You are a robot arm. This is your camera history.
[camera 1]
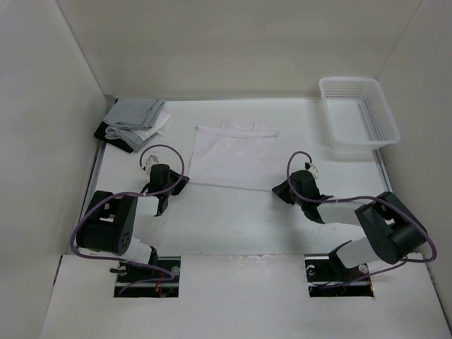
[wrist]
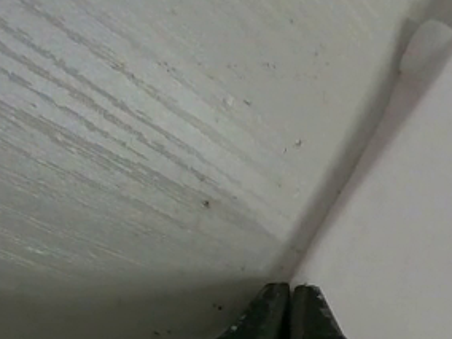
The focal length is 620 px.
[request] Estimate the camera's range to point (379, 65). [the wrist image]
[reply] 16.2 cm.
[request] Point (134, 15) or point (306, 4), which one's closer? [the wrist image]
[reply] Point (134, 15).
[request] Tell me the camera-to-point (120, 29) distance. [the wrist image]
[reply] 12.0 cm.
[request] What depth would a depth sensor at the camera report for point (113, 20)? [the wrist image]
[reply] 11.9 cm.
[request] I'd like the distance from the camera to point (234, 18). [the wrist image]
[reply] 13.4 cm.
